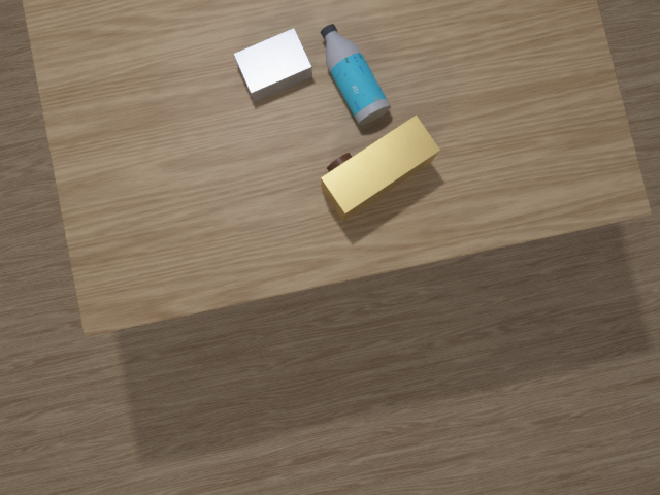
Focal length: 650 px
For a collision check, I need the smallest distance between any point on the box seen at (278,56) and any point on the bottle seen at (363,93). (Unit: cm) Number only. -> 2.9
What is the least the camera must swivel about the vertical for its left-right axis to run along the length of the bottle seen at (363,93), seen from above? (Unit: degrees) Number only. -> 62
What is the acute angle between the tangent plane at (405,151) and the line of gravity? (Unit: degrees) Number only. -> 90
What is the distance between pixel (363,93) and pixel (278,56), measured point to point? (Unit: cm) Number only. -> 17.1
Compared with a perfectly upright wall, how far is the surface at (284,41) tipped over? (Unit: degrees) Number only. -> 90
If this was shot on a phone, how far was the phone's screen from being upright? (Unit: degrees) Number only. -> 85
